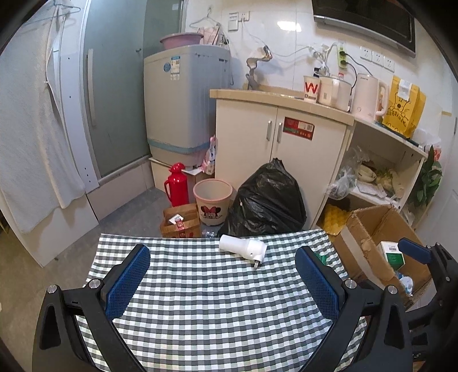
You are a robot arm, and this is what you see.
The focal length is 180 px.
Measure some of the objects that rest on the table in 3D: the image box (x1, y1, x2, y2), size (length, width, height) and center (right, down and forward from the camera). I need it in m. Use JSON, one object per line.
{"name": "white handheld device", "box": [219, 235, 267, 269], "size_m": [0.097, 0.034, 0.039], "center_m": [0.027, 0.129, 0.345]}

